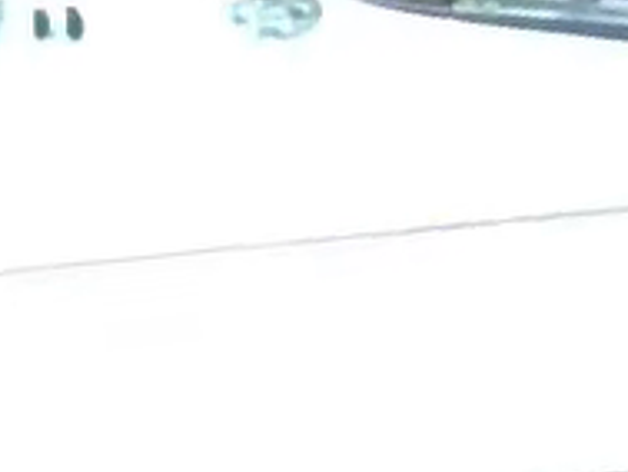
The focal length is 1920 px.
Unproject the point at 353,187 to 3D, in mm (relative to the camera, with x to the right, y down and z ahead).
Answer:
(9, -10, 409)

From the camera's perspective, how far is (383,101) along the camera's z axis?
423mm

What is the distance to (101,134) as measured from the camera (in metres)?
0.420

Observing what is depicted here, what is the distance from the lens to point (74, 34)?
0.438 metres

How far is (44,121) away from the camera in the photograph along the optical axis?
42.3cm

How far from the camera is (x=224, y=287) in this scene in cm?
39.3

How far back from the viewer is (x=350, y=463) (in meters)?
0.360

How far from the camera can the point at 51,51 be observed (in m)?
0.435

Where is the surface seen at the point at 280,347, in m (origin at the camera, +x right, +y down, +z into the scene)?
(-0.007, 0.022, 0.383)

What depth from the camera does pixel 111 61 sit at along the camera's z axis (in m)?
0.433

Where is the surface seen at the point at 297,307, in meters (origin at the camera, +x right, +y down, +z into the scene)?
(-0.003, 0.014, 0.390)

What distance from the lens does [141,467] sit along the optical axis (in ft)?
1.181
